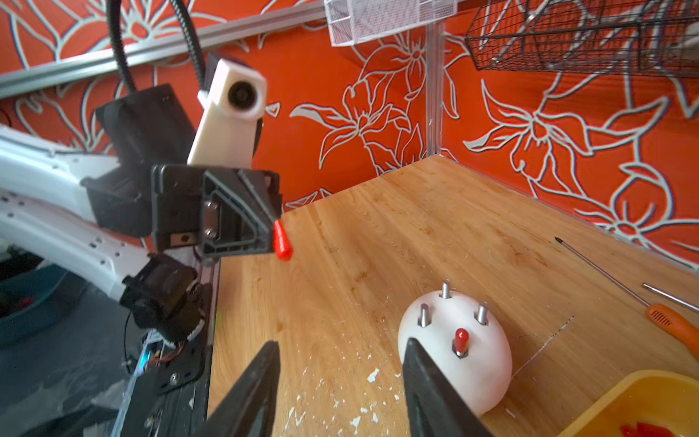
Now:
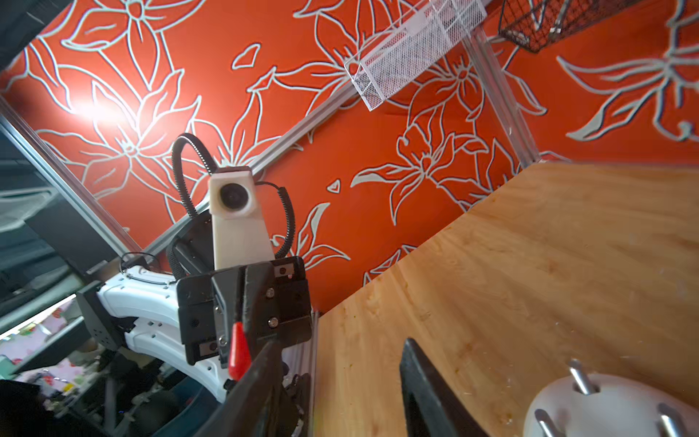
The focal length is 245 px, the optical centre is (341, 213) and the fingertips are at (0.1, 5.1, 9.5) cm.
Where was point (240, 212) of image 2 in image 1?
[243, 114]
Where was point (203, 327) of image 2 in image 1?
[181, 219]
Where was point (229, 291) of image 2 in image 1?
[240, 191]
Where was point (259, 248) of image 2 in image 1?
[240, 154]
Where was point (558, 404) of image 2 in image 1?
[428, 304]
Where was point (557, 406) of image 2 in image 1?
[430, 304]
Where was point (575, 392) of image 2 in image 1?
[438, 297]
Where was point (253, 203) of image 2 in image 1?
[259, 110]
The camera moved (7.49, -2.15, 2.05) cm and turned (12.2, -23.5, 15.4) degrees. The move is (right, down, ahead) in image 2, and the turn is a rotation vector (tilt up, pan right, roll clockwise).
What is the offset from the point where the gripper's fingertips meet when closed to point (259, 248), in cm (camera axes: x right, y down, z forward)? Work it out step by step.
In image 1: (240, 154)
Lens distortion: small
Corrected for the turn = (240, 154) rotated by (-12.2, 23.5, -15.4) degrees = (342, 223)
Shift in x = 342 − 259 = 83 px
Pixels from centre = 342 − 341 = 1 px
Depth = (focal length × move right − pixels from centre × move ahead) ÷ shift = (245 × 7.49 − 1 × 2.05) ÷ 83 = (1835.05 − 2.05) ÷ 83 = 1833 ÷ 83 = 22.1 cm
Right of the camera ≈ -7.5 cm
Down from the camera ≈ 3.0 cm
Offset = (right, down, depth) − fingertips = (-7.5, 3.0, 22.1) − (0.1, 5.1, 9.5) = (-7.6, -2.1, 12.6) cm
Would the fingertips close on that exact spot? no
